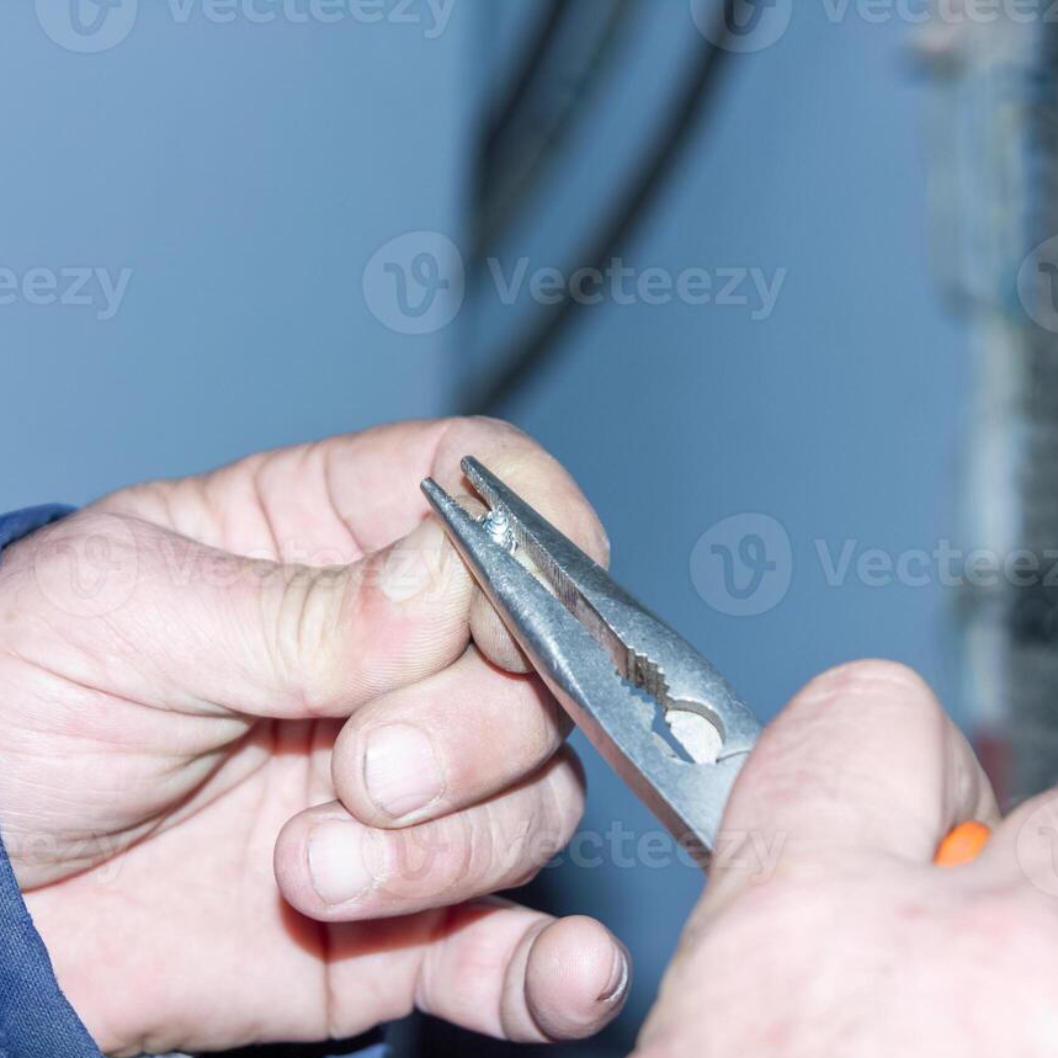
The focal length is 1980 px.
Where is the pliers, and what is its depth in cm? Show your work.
Position in the image: (618, 668)
Edge pixels: (423, 484), (956, 864)
Span in pixels = √((956 − 423)² + (864 − 484)²) = 655 px
Actual span ≈ 10.3 cm
Distance from the camera = focal length × actual span / span in pixels = 1980 × 10.3 / 655 = 31.1 cm
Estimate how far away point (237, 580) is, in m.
0.344
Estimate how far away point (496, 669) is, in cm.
34.7
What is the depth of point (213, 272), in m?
0.471
